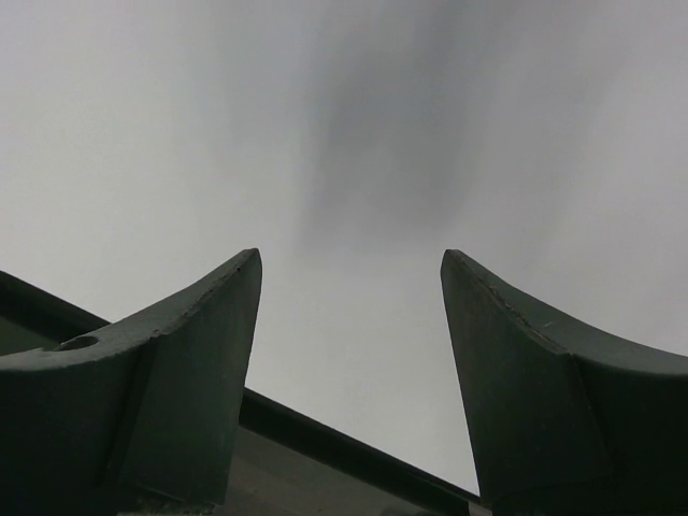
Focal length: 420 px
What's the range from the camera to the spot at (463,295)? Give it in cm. 12.6 centimeters
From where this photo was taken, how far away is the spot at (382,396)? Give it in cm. 25.5 centimeters
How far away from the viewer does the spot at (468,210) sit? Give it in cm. 21.2 centimeters
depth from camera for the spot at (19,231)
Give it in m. 0.248 meters
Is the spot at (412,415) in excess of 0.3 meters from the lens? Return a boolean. false
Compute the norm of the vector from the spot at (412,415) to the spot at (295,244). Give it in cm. 12.6 centimeters
